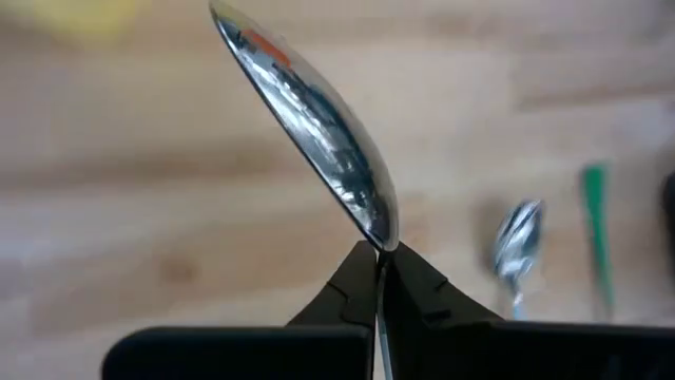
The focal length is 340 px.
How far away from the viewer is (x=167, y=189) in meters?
0.174

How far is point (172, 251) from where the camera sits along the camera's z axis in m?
0.177

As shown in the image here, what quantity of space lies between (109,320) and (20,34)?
0.461 ft

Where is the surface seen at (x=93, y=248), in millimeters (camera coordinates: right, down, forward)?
(-122, 27, 167)

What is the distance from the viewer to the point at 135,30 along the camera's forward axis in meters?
0.166

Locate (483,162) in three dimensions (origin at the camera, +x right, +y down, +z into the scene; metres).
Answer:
(0.094, -0.021, 0.223)

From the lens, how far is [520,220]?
21.2 centimetres

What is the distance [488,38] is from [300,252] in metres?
0.180

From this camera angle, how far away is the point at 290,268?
19.4 cm

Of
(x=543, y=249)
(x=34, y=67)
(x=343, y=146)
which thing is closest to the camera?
(x=343, y=146)

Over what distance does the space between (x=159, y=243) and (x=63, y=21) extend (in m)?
0.113

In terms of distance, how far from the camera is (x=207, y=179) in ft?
0.588

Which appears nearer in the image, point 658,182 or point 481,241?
point 481,241

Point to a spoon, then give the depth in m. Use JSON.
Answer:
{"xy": [311, 111], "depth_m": 0.084}

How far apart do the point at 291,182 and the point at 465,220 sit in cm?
11.5

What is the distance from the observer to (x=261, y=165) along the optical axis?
0.611ft

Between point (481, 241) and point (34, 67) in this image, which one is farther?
point (481, 241)

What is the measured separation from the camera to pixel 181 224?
177 millimetres
